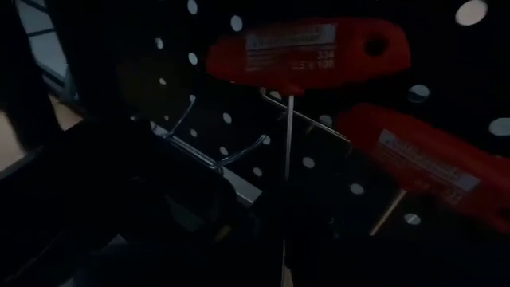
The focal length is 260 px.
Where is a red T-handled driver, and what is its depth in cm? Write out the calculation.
Pixel: (438, 167)
Edges: (416, 191), (443, 131)
Apparent span = √((443 − 416)² + (191 − 131)²) = 66 px
Actual span ≈ 2.4 cm
Depth = focal length × actual span ÷ apparent span = 260 × 2.4 ÷ 66 = 9.5 cm
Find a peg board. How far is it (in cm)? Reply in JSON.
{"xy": [137, 49], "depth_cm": 19.3}
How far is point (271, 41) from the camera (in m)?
0.104
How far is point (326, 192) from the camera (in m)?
0.163
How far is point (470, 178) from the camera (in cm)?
8.6
